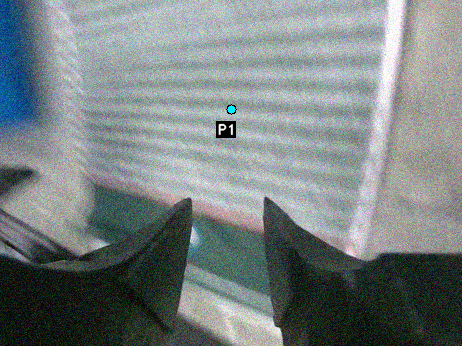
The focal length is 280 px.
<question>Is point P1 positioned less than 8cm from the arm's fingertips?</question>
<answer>No.</answer>
